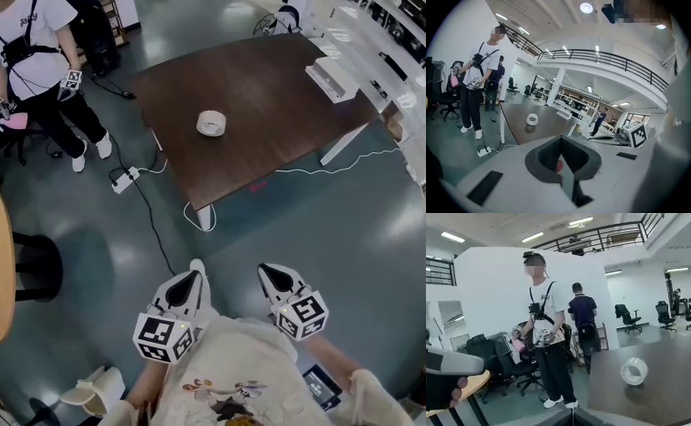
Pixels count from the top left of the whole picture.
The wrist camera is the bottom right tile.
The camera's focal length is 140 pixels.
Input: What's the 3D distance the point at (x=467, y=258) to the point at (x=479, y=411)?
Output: Roughly 424 cm in a straight line.
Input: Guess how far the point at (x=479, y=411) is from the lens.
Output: Looks like 115 cm.
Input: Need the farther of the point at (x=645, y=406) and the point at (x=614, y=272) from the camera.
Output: The point at (x=614, y=272) is the farther one.
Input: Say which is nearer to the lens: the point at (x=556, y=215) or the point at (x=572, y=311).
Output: the point at (x=572, y=311)
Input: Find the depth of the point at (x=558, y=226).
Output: It's 724 cm away.
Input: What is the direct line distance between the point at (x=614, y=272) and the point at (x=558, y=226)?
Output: Best guess: 456 cm.
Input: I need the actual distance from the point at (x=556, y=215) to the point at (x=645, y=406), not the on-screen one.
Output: Looks like 856 cm.
